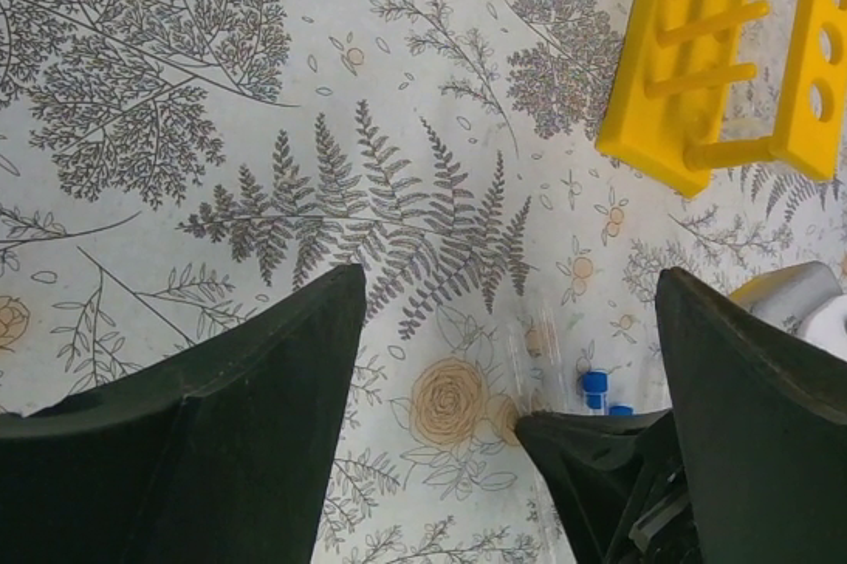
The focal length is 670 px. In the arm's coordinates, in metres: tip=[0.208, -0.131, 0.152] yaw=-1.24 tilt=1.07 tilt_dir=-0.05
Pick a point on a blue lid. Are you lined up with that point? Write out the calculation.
Blue lid: pixel (593, 378)
Spot straight below the gripper: (313, 269)
Offset right in the image ~ 0.139 m
Offset up in the image ~ -0.056 m
Image right, in the arm's axes = (cos(yaw), sin(yaw)) = (cos(-1.24), sin(-1.24)) = (0.325, -0.946)
Image up, in the arm's axes = (-sin(yaw), cos(yaw)) = (0.946, 0.325)
Move = offset right * image right + offset up * image up = 0.139 * (0.325, -0.946) + (-0.056) * (0.946, 0.325) = (-0.008, -0.150) m
New position = tip + move = (0.208, -0.131) + (-0.008, -0.150) = (0.200, -0.281) m
Length of the move = sqrt((-0.008)**2 + (-0.150)**2) = 0.150 m
Lined up (within 0.02 m)? 0.150 >= 0.02, so no
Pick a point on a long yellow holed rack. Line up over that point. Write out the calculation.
Long yellow holed rack: pixel (680, 67)
Spot straight below the gripper: (313, 269)
Offset right in the image ~ 0.202 m
Offset up in the image ~ 0.113 m
Image right, in the arm's axes = (cos(yaw), sin(yaw)) = (cos(-1.24), sin(-1.24)) = (0.325, -0.946)
Image up, in the arm's axes = (-sin(yaw), cos(yaw)) = (0.946, 0.325)
Move = offset right * image right + offset up * image up = 0.202 * (0.325, -0.946) + 0.113 * (0.946, 0.325) = (0.173, -0.154) m
New position = tip + move = (0.208, -0.131) + (0.173, -0.154) = (0.381, -0.285) m
Length of the move = sqrt(0.173**2 + (-0.154)**2) = 0.232 m
Already lined up (within 0.02 m)? 0.232 >= 0.02, so no
